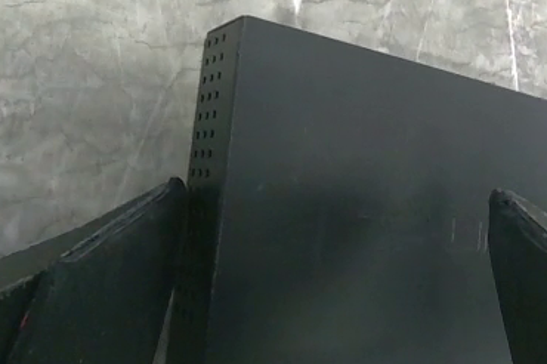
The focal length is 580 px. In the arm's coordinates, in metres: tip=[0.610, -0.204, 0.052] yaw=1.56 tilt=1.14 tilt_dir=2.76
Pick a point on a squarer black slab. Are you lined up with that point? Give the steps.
Squarer black slab: at (336, 289)
Going straight down, the gripper lands at: (330, 199)
Error right in the image: about 0.003 m
Error up in the image: about -0.023 m
Image right, in the arm's axes = (cos(yaw), sin(yaw)) = (cos(1.56), sin(1.56)) = (0.011, 1.000)
Image up, in the arm's axes = (-sin(yaw), cos(yaw)) = (-1.000, 0.011)
Move = error right * image right + error up * image up = 0.003 * (0.011, 1.000) + (-0.023) * (-1.000, 0.011) = (0.023, 0.003) m
Goal = tip + move = (0.610, -0.204) + (0.023, 0.003) = (0.633, -0.201) m
Length of the move = sqrt(0.023^2 + 0.003^2) = 0.023 m
Lined up (within 0.02 m)? 0.023 >= 0.02, so no
